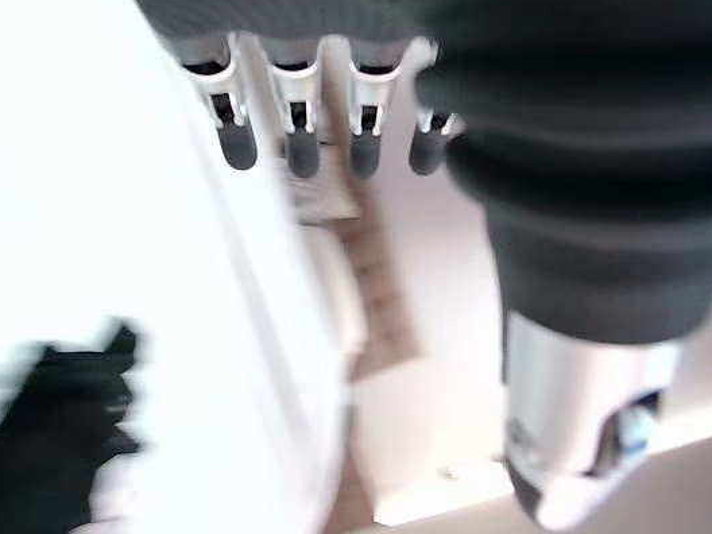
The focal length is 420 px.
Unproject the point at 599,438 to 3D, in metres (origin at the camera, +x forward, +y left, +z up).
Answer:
(0.108, -0.063, -0.045)

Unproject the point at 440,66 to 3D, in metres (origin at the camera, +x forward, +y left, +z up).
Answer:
(0.069, -0.013, 0.031)

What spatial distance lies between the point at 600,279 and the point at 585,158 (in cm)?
2.2

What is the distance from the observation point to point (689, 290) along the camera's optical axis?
8.1 centimetres

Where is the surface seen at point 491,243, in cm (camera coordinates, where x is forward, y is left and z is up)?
(8.4, -2.6, 0.4)

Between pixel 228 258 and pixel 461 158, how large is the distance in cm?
68.4

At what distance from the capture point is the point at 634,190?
0.064 metres

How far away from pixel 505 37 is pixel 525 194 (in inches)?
0.91

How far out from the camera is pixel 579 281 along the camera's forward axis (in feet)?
0.244

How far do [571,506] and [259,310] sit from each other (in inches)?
26.99

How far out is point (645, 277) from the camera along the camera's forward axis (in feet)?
0.234

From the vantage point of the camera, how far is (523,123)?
0.063m

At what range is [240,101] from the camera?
0.168m

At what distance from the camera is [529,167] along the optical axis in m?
0.070

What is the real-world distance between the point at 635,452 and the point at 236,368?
2.058 feet

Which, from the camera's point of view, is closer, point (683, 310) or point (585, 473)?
point (683, 310)

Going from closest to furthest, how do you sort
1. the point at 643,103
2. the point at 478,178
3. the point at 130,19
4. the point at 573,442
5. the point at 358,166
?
1. the point at 643,103
2. the point at 478,178
3. the point at 573,442
4. the point at 358,166
5. the point at 130,19

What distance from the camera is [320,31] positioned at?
8.3 centimetres

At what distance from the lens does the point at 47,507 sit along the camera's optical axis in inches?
8.32

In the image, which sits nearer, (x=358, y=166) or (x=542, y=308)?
(x=542, y=308)

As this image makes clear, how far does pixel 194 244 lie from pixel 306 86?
520 mm

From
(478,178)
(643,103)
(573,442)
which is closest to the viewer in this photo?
(643,103)

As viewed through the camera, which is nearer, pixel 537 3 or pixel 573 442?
pixel 537 3
